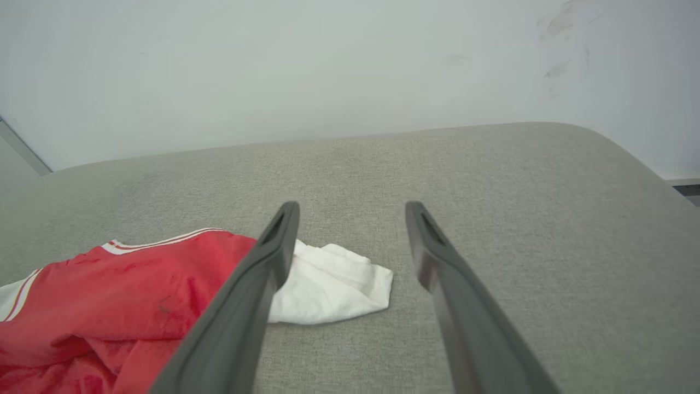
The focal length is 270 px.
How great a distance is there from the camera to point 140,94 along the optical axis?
2.004 feet

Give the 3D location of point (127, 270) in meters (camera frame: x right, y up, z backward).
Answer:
(-0.190, -0.066, -0.223)

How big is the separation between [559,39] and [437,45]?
0.224m

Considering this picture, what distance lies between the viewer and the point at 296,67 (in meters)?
0.547

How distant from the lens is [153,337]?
16.8 centimetres

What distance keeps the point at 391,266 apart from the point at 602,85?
24.51 inches

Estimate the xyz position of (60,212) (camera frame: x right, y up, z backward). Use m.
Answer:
(-0.429, -0.027, -0.377)

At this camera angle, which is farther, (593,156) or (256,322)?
(593,156)

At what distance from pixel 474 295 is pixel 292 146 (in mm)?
412

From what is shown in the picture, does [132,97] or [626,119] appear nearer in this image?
[626,119]

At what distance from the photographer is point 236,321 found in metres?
0.062

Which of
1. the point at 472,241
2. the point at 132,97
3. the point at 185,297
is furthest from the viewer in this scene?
the point at 132,97

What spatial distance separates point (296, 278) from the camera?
212 mm

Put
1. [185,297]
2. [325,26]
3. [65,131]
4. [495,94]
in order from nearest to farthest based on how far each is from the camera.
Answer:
[185,297] < [325,26] < [495,94] < [65,131]

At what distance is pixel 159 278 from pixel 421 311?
0.196 meters

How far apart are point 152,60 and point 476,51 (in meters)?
0.668

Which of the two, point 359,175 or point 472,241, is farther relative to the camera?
point 359,175

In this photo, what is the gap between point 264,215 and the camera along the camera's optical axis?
301mm

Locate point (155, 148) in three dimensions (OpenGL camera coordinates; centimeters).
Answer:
(-51.8, 12.3, -70.4)

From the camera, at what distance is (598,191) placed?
0.904 ft

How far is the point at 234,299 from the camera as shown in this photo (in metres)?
0.066

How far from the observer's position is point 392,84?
554mm

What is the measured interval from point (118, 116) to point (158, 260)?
0.656 meters
